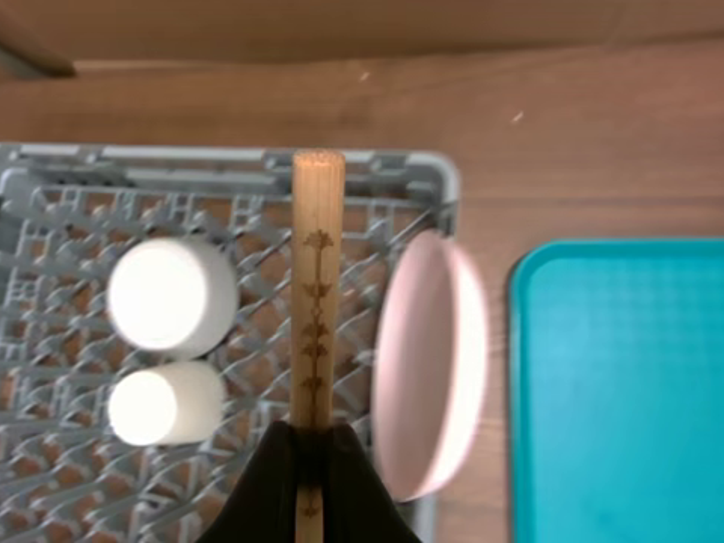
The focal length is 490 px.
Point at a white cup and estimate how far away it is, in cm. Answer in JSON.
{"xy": [174, 291], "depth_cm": 41.8}
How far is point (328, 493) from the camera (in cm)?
7.0
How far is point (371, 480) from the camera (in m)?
0.070
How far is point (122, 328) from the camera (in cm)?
42.5
